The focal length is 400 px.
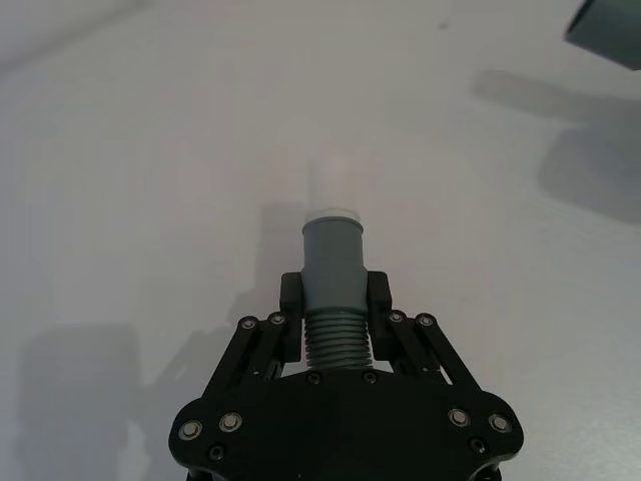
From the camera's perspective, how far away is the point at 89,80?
0.286 meters

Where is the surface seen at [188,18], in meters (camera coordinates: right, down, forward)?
(-0.104, -0.178, 0.312)

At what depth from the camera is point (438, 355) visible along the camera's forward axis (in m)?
0.138

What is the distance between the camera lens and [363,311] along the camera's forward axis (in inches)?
6.26

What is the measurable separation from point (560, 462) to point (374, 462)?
132 millimetres

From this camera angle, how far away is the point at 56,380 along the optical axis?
0.653 feet

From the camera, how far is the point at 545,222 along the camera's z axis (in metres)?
0.220

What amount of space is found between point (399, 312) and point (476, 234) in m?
0.088

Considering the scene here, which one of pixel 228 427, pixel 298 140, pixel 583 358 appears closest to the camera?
pixel 228 427

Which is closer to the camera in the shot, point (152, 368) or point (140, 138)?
point (152, 368)

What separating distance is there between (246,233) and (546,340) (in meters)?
0.167

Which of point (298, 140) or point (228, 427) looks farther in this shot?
point (298, 140)

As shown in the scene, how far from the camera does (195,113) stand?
0.264 meters

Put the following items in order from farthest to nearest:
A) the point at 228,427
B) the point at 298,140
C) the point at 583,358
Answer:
the point at 298,140, the point at 583,358, the point at 228,427

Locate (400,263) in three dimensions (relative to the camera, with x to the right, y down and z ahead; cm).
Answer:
(4.3, 1.1, 21.0)

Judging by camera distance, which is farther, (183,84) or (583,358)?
(183,84)

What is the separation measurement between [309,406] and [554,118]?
0.244 meters

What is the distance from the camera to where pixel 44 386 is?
0.198 meters

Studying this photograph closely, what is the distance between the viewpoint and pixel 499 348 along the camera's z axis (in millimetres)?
191

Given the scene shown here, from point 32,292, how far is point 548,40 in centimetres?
37.2

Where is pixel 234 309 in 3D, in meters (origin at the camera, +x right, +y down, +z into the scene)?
(-0.045, 0.036, 0.211)

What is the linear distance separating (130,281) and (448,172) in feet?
0.629

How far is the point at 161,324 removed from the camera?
0.207 m
